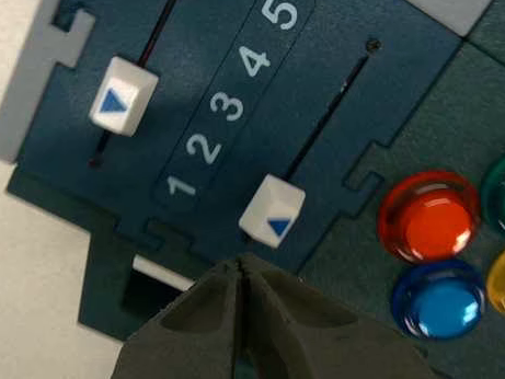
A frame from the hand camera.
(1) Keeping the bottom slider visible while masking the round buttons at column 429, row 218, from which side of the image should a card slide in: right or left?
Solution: right
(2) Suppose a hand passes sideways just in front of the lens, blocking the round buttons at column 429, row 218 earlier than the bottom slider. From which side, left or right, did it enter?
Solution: right
